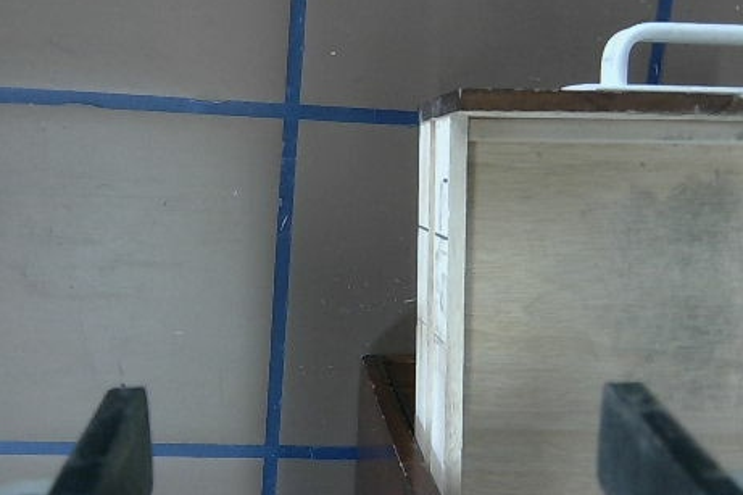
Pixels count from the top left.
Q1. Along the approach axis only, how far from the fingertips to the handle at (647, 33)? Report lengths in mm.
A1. Around 218 mm

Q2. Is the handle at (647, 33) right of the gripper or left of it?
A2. Right

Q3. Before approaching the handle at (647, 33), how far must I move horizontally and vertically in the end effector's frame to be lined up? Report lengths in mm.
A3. Right: 137 mm and up: 79 mm

